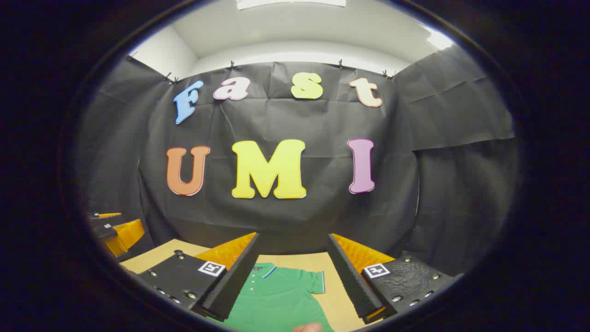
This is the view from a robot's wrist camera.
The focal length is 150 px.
Range to the spot at 357,107?
Answer: 80.0 centimetres
Give the 3D distance separating the spot at 344,223 and the spot at 316,237.
Answer: 17.0 centimetres
Camera distance of the spot at 344,223?
Answer: 71.2 centimetres
What is the distance between the spot at 243,175 and the spot at 300,245, measured point to point?
Answer: 49.9 centimetres
how far between the spot at 215,168 and the spot at 357,107
Answer: 92.6 centimetres
Let me know the depth of the spot at 215,168.
Answer: 69.2 centimetres
